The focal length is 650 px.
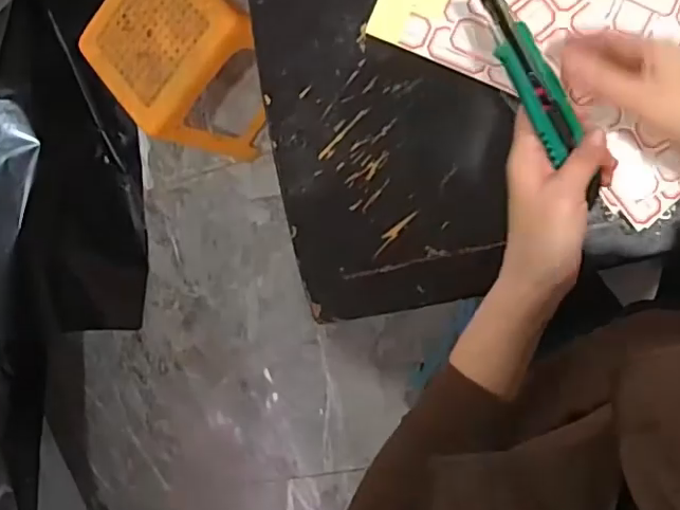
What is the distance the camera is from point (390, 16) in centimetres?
53.0

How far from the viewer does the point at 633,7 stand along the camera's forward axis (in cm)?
46.9

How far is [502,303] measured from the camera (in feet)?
1.309

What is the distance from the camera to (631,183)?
1.644 ft

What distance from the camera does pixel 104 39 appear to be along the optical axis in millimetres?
1122
